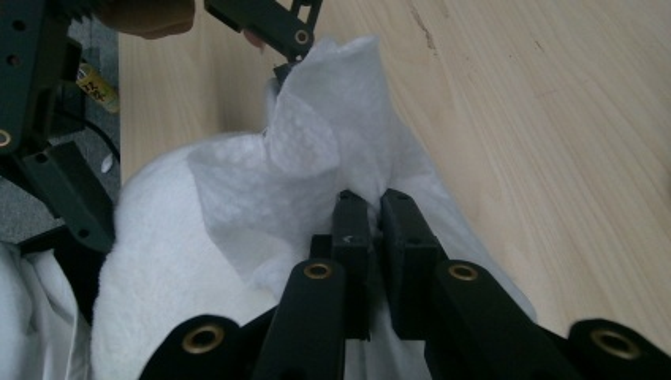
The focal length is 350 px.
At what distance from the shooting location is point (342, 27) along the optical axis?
0.976ft

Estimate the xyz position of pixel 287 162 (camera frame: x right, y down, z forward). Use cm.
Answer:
(-1.7, -1.0, 11.9)

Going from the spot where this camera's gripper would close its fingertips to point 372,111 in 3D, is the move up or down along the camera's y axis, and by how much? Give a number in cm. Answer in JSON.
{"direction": "up", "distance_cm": 3.6}

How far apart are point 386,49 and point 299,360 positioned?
0.278 m

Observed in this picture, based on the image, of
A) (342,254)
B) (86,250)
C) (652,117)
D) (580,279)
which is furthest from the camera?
(86,250)

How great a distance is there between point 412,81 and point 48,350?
0.353m

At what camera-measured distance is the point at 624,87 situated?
25.4cm

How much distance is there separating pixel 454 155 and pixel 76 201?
216mm

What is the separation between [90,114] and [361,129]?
4.255 ft

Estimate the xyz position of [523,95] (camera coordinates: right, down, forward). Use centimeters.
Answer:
(14.1, -7.1, 25.8)

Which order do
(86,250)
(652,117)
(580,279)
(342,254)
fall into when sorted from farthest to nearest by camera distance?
(86,250)
(652,117)
(580,279)
(342,254)

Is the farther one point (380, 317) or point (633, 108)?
point (633, 108)

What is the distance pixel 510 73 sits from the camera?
0.874ft

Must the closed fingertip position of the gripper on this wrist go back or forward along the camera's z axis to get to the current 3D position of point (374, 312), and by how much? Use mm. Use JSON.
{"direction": "back", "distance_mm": 26}

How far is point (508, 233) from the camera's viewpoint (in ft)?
0.719

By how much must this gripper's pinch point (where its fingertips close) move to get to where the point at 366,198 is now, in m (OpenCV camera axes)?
(0.002, -0.004, 0.005)

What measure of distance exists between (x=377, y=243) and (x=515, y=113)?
0.211m

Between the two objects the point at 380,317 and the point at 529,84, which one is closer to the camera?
the point at 380,317

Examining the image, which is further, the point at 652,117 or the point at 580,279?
the point at 652,117

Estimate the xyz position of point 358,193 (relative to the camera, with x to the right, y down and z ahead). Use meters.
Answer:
(0.008, 0.001, 0.119)

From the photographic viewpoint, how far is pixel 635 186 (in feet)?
0.737

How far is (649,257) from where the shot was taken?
0.207 metres

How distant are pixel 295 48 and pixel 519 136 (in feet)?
0.624

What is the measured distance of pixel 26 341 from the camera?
0.257 meters

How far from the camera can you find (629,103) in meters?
0.248

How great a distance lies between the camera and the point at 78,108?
1117mm

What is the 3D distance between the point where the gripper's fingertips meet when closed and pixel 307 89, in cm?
4.6
